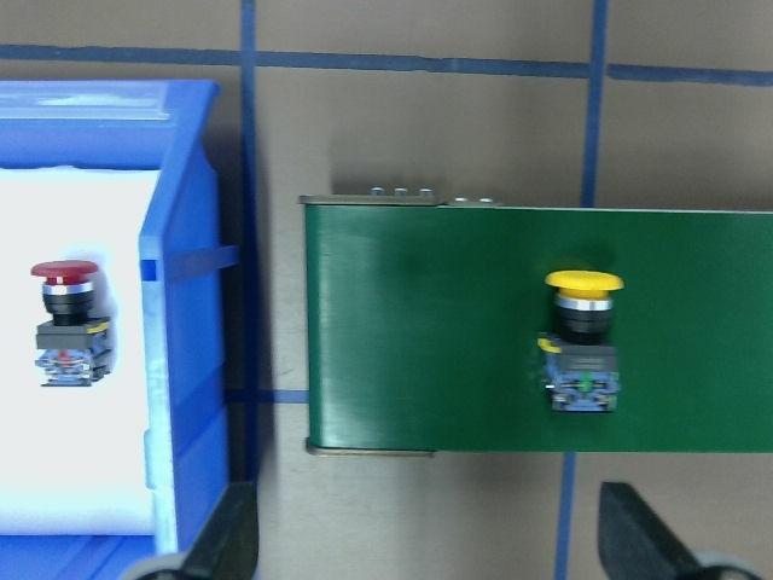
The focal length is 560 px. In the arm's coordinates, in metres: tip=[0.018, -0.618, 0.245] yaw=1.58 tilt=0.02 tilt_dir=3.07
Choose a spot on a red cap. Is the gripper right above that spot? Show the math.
Red cap: pixel (65, 271)
Going straight down, the gripper lands at: (412, 359)
Offset right in the image: about -0.213 m
Offset up in the image: about 0.059 m
Image right, in the arm's axes = (cos(yaw), sin(yaw)) = (cos(1.58), sin(1.58)) = (-0.009, 1.000)
Image up, in the arm's axes = (-sin(yaw), cos(yaw)) = (-1.000, -0.009)
Move = offset right * image right + offset up * image up = -0.213 * (-0.009, 1.000) + 0.059 * (-1.000, -0.009) = (-0.057, -0.214) m
Target = tip + move = (0.018, -0.618) + (-0.057, -0.214) = (-0.039, -0.832) m
Length of the move = sqrt((-0.057)^2 + (-0.214)^2) = 0.221 m
Lined up (within 0.02 m)? 0.221 >= 0.02, so no
